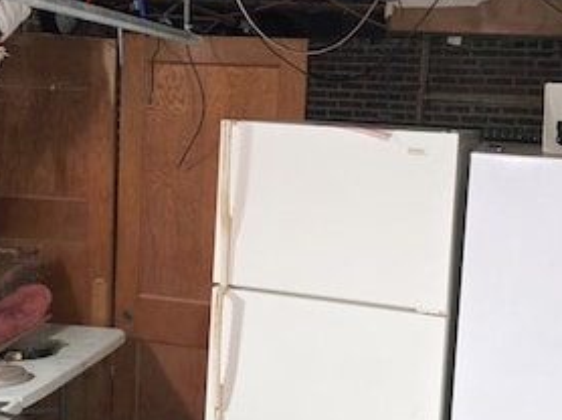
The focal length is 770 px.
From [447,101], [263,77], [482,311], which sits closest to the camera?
[482,311]

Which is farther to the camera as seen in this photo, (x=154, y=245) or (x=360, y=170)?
(x=154, y=245)

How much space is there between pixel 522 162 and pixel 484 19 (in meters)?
1.52

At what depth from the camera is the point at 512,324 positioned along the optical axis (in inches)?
96.3

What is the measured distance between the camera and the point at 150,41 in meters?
3.39

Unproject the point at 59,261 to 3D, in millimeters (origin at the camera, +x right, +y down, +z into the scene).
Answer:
(-1038, 238, 3586)

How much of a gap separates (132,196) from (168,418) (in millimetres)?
1043

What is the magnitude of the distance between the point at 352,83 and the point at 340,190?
3.89 m

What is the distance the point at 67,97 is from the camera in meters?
3.50

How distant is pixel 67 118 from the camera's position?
11.5 feet

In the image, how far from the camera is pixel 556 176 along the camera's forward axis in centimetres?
236

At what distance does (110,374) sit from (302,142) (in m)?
1.67

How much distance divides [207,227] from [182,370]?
2.23ft

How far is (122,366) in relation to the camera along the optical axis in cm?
361

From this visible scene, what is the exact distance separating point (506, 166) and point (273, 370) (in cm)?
104

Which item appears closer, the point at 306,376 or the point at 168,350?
the point at 306,376

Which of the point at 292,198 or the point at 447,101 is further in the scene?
the point at 447,101

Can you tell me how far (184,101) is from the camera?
343cm

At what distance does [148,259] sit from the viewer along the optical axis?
3.53 meters

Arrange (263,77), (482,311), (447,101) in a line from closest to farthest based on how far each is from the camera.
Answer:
(482,311) < (263,77) < (447,101)

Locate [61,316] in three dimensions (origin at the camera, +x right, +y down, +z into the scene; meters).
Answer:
(-1.03, 0.50, 3.62)

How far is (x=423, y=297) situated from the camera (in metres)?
2.51

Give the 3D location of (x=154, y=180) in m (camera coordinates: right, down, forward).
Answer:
(-0.58, -0.14, 3.48)
